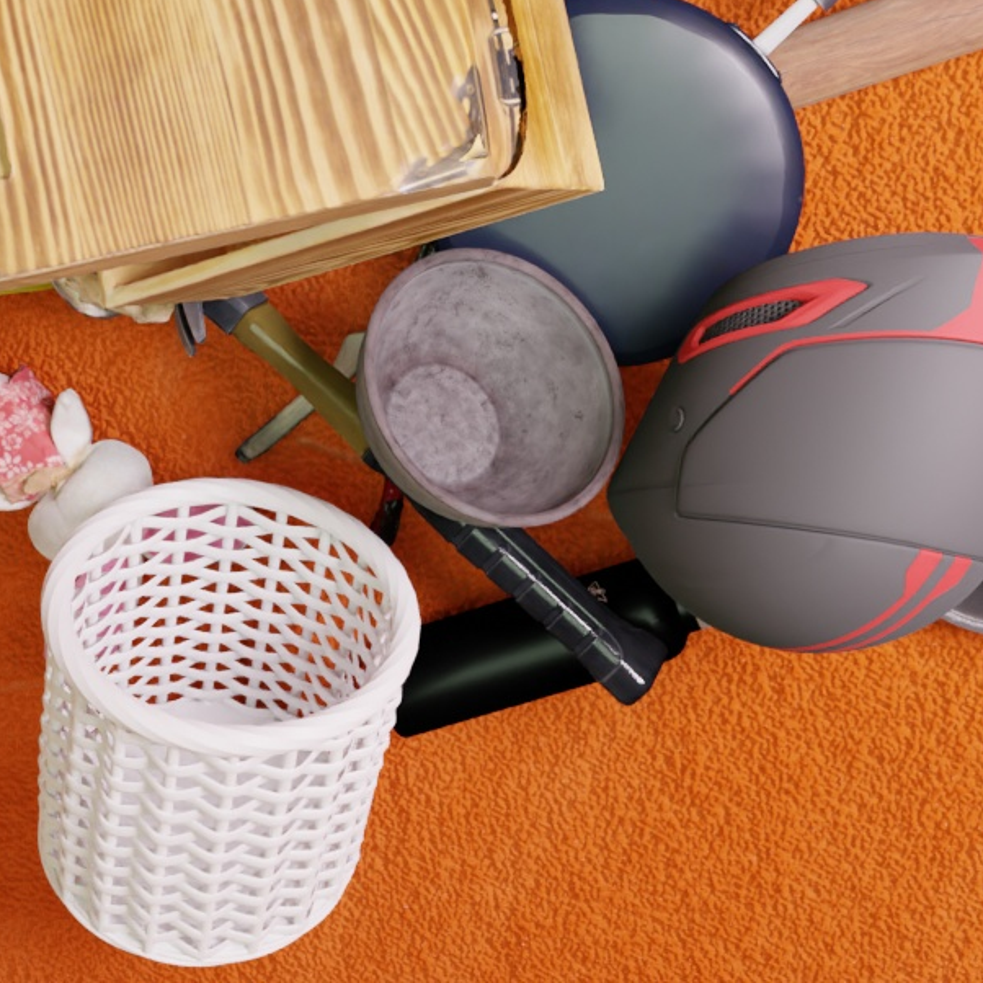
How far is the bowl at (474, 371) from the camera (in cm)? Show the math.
Edges: (490, 249), (490, 527)
Actual size across the line of sight ≈ 14.1 cm
Apparent size = 527 − 249 = 278 px
Focal length ≈ 1500 px
Depth = focal length × actual size / apparent size = 1500 × 14.1 / 278 = 76.1 cm
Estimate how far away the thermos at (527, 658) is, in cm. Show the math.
Edges: (397, 712), (695, 620)
Actual size across the line of sight ≈ 18.0 cm
Apparent size = √((695 − 397)² + (712 − 620)²) = 312 px
Depth = focal length × actual size / apparent size = 1500 × 18.0 / 312 = 86.5 cm
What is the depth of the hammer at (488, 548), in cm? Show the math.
Edges: (197, 301), (659, 673)
Actual size across the line of sight ≈ 31.8 cm
Apparent size = √((659 − 197)² + (673 − 301)²) = 593 px
Depth = focal length × actual size / apparent size = 1500 × 31.8 / 593 = 80.4 cm
